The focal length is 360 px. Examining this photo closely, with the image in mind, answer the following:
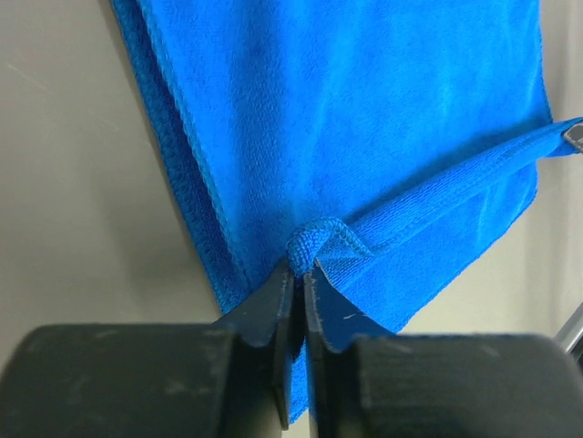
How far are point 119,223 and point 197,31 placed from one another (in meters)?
0.072

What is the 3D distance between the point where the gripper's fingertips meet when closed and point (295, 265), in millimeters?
23

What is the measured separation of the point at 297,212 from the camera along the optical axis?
0.155 m

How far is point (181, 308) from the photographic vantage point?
138mm

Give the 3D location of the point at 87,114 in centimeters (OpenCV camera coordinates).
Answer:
(-6.6, -3.3, 11.1)

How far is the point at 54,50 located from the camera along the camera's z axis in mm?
104

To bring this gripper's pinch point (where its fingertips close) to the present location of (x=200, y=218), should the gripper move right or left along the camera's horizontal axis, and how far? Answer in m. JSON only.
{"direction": "left", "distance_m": 0.037}

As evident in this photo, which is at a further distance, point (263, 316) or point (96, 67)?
point (96, 67)

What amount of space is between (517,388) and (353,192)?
148 millimetres

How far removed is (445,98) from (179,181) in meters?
0.165

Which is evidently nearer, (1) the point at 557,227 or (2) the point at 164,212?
(2) the point at 164,212

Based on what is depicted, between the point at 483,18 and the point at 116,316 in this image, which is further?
the point at 483,18

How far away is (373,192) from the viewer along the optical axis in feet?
0.600

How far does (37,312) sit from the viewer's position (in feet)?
0.363

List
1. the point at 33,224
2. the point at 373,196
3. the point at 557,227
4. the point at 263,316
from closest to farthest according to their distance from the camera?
the point at 263,316 < the point at 33,224 < the point at 373,196 < the point at 557,227

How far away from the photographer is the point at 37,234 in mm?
108

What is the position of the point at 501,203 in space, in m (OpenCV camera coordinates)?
(0.156, -0.012, 0.269)

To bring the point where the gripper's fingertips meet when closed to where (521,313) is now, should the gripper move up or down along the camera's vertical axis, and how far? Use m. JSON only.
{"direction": "down", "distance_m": 0.070}

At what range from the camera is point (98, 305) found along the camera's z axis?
0.395 feet

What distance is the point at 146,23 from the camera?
113 mm

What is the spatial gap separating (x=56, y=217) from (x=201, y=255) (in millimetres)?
49

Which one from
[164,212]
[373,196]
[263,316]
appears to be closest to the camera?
[263,316]

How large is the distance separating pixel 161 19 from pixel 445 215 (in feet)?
0.617

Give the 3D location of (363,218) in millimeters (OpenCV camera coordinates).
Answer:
(33, -1, 175)

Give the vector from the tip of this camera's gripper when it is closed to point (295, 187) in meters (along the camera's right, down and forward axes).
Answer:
(-0.001, -0.033, 0.003)

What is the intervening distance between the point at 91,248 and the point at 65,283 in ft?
0.044

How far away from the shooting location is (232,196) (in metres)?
0.138
